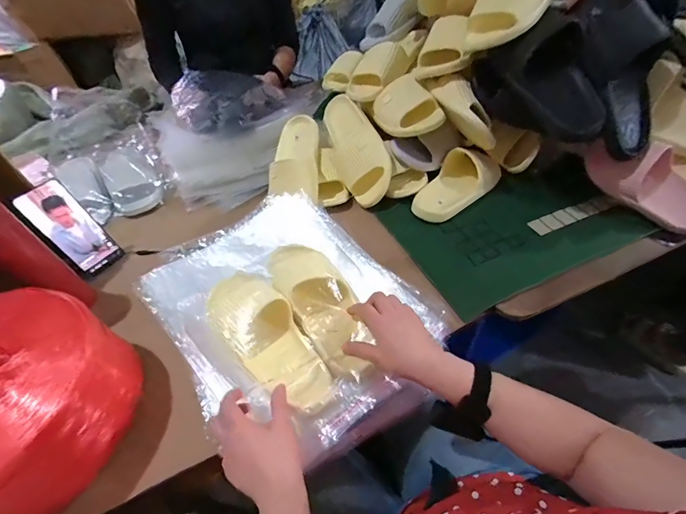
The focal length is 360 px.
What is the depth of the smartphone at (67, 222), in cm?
62.3
